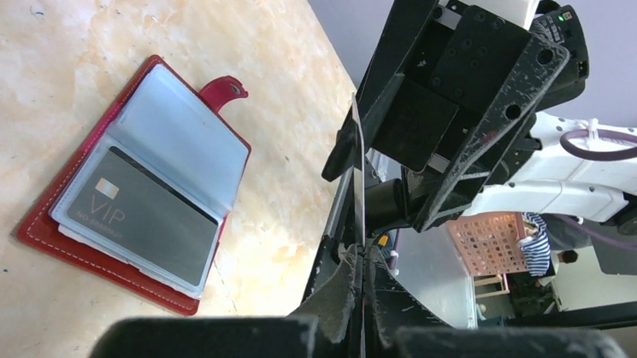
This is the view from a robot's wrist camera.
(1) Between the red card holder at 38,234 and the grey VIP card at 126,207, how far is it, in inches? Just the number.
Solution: 1.7
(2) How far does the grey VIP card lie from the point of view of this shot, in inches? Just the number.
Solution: 8.3
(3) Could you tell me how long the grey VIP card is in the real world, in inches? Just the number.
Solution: 3.3
